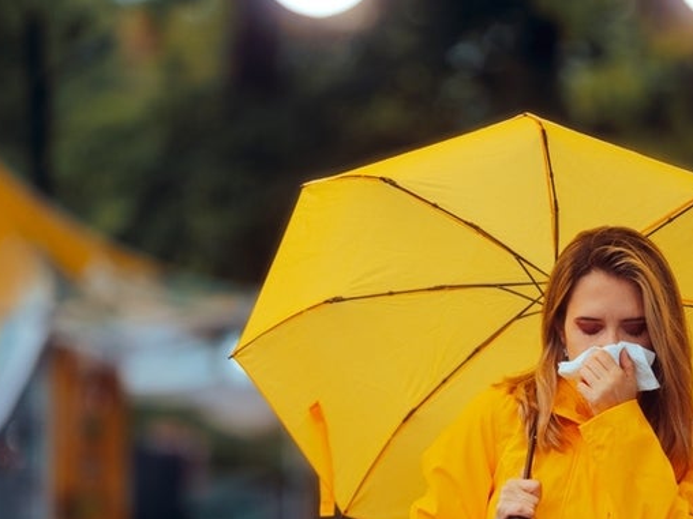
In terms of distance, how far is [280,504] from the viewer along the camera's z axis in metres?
18.3

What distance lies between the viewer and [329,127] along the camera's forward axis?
64.3 ft

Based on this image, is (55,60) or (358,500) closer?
(358,500)

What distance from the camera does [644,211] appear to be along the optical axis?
4.21 m

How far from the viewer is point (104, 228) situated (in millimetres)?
25725

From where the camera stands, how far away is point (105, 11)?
25.2 meters

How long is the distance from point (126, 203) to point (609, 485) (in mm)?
20309

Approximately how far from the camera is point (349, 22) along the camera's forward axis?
18074 mm

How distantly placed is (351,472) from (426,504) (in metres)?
0.70

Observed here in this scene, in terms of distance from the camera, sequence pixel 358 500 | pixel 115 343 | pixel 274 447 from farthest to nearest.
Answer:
pixel 274 447
pixel 115 343
pixel 358 500

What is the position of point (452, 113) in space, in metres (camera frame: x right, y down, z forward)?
(1.02, -1.41, 18.21)

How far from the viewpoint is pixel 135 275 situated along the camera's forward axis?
16537mm

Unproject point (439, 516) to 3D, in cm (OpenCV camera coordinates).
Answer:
(17, 48, 351)

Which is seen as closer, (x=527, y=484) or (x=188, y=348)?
(x=527, y=484)

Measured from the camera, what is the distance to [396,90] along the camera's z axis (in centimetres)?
1879

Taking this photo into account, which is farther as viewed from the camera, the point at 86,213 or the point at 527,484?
the point at 86,213

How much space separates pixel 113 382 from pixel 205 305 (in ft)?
4.24

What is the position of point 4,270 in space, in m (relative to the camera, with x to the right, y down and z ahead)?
(-2.67, 0.09, 14.87)

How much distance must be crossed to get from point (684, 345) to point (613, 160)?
89 centimetres

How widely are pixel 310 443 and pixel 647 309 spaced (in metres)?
1.11

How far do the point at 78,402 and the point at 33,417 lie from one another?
0.48m

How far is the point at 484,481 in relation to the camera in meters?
3.52

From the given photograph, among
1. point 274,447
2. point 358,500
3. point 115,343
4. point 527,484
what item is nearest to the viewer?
point 527,484
